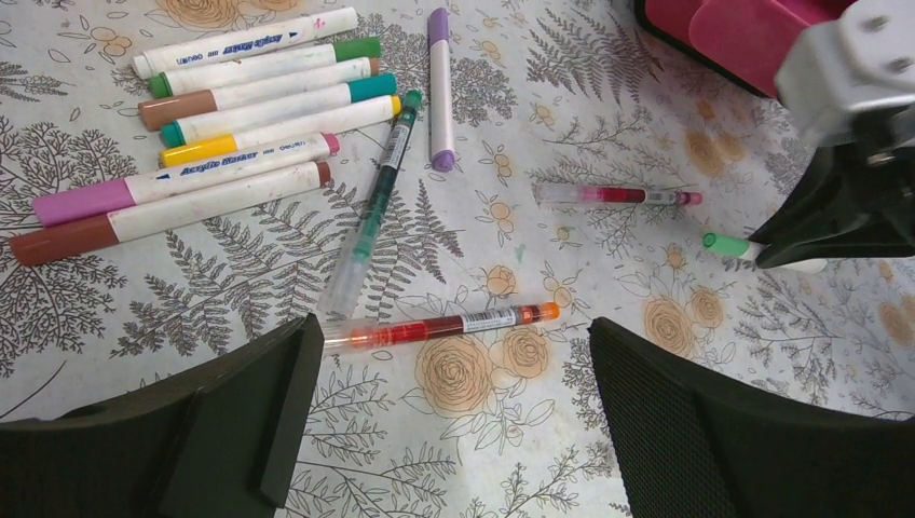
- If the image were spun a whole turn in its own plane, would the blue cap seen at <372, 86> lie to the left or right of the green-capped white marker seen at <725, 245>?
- left
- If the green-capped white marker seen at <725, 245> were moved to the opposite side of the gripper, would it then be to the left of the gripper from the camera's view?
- yes
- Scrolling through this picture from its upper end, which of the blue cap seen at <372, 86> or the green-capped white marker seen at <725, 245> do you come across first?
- the blue cap
